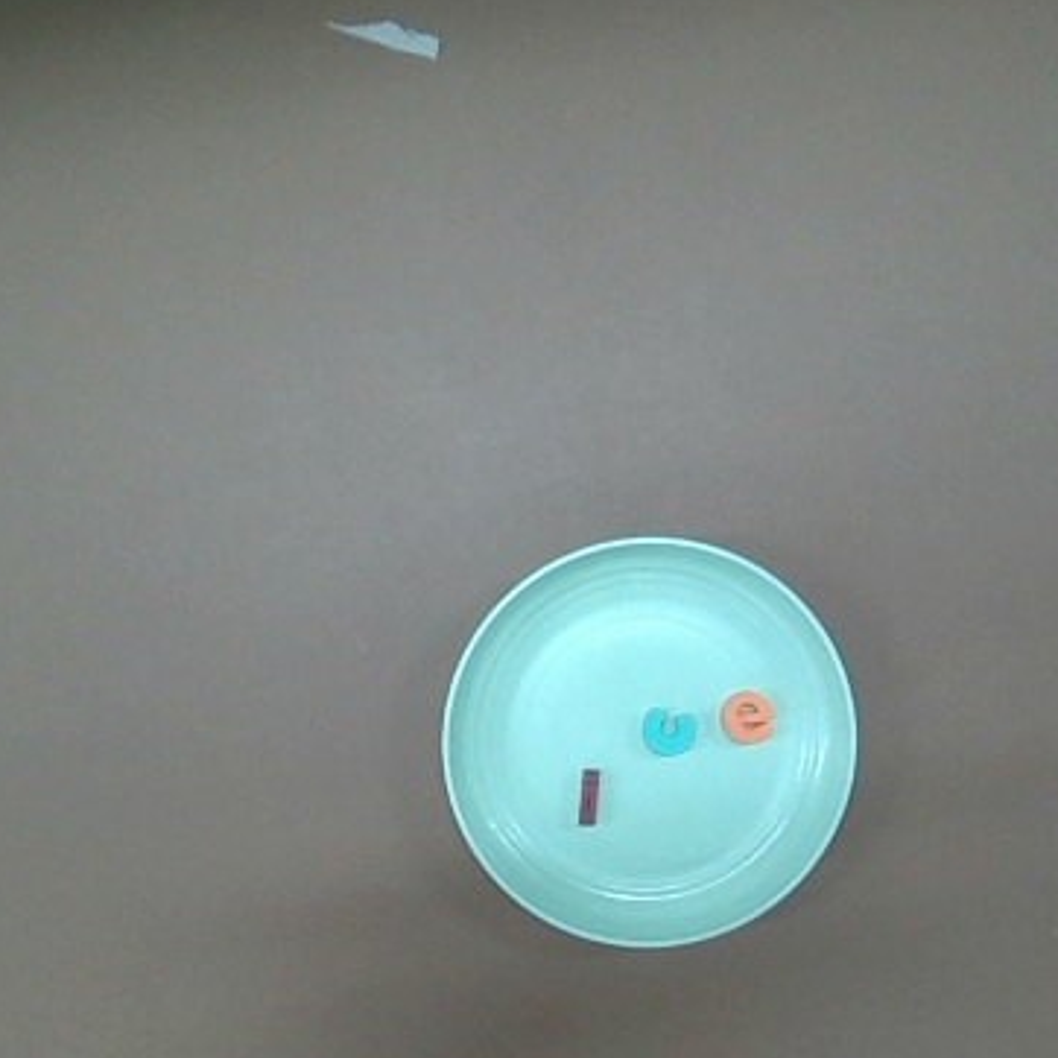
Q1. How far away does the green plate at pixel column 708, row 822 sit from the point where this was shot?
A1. 0.562 m

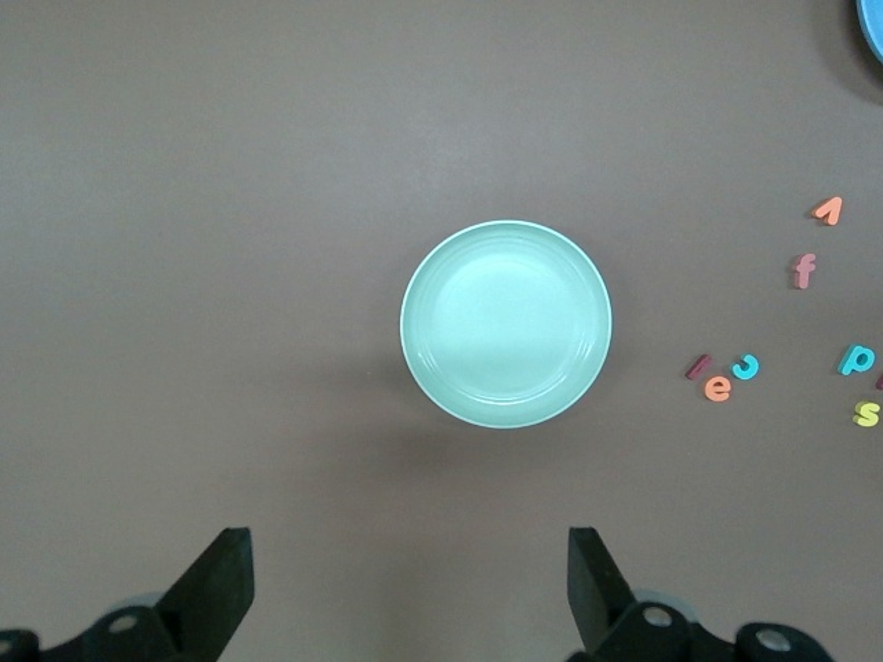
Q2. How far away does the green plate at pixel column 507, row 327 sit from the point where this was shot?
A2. 0.518 m

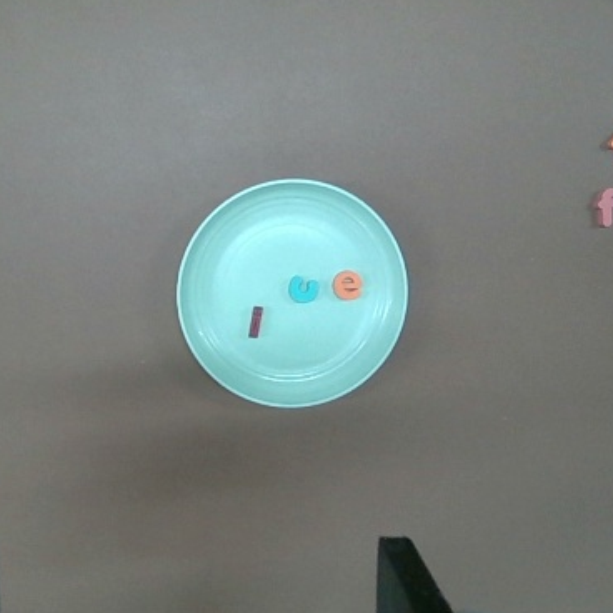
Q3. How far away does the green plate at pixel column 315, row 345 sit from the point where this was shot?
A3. 0.578 m

